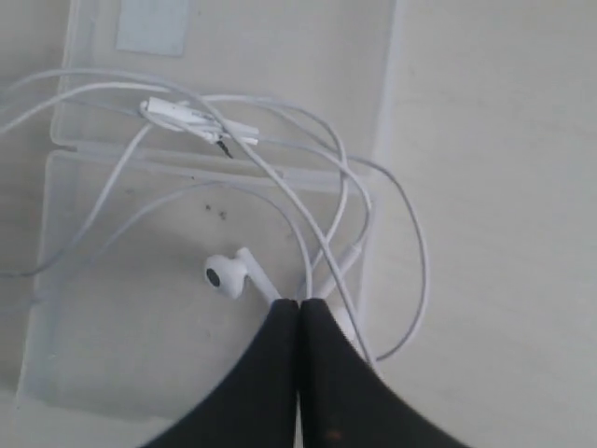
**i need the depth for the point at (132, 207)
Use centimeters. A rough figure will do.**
It's roughly 17 cm from the lens.

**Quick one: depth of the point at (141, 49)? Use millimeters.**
Looks like 166 mm.

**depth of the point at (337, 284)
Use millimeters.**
Estimated at 154 mm.

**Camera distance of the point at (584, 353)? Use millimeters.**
It's about 152 mm away.

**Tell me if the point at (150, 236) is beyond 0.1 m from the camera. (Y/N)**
Y

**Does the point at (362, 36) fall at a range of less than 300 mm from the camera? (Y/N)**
Y

